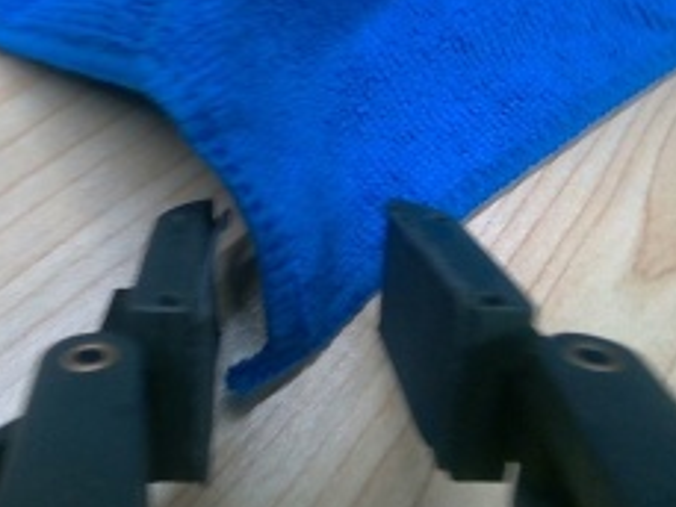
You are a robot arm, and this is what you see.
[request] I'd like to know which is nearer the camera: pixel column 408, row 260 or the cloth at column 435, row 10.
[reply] Pixel column 408, row 260 is closer.
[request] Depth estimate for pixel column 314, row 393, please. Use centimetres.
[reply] Approximately 11.0 cm.
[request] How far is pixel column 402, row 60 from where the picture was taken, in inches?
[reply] It's 4.8 in away.
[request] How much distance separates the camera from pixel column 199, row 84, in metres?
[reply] Roughly 0.092 m.
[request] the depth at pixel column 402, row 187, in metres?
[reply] 0.107 m, roughly.
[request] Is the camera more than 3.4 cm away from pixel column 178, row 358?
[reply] Yes
